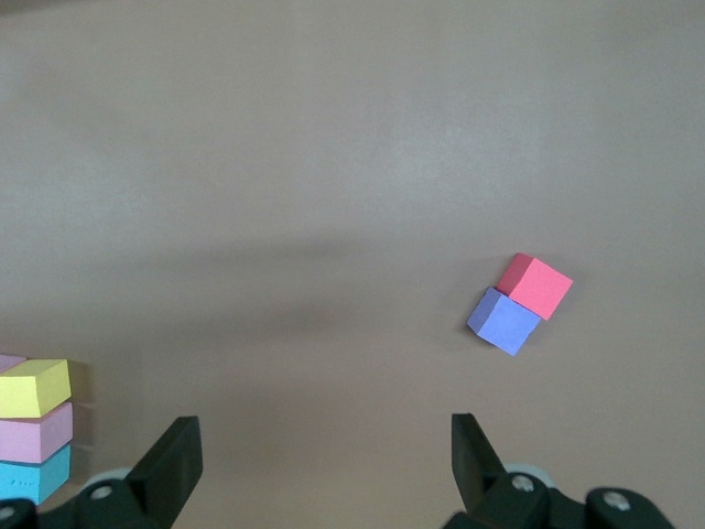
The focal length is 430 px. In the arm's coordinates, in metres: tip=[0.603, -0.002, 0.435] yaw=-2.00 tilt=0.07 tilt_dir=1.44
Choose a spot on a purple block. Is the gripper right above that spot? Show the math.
Purple block: pixel (500, 320)
Going straight down, the gripper lands at: (364, 266)
Error right in the image ≈ 0.174 m
Error up in the image ≈ -0.061 m
Image right, in the arm's axes = (cos(yaw), sin(yaw)) = (cos(-2.00), sin(-2.00)) = (-0.416, -0.909)
Image up, in the arm's axes = (-sin(yaw), cos(yaw)) = (0.909, -0.416)
Move = error right · image right + error up · image up = 0.174 · (-0.416, -0.909) + (-0.061) · (0.909, -0.416) = (-0.128, -0.133) m
New position = tip + move = (0.603, -0.002) + (-0.128, -0.133) = (0.475, -0.135) m
Length of the move = √((-0.128)² + (-0.133)²) = 0.185 m
Lined up (within 0.02 m)? 0.185 ≥ 0.02, so no
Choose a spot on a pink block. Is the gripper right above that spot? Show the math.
Pink block: pixel (530, 281)
Going straight down, the gripper lands at: (364, 266)
Error right in the image ≈ 0.210 m
Error up in the image ≈ -0.013 m
Image right, in the arm's axes = (cos(yaw), sin(yaw)) = (cos(-2.00), sin(-2.00)) = (-0.416, -0.909)
Image up, in the arm's axes = (-sin(yaw), cos(yaw)) = (0.909, -0.416)
Move = error right · image right + error up · image up = 0.210 · (-0.416, -0.909) + (-0.013) · (0.909, -0.416) = (-0.099, -0.185) m
New position = tip + move = (0.603, -0.002) + (-0.099, -0.185) = (0.504, -0.187) m
Length of the move = √((-0.099)² + (-0.185)²) = 0.210 m
Lined up (within 0.02 m)? 0.210 ≥ 0.02, so no
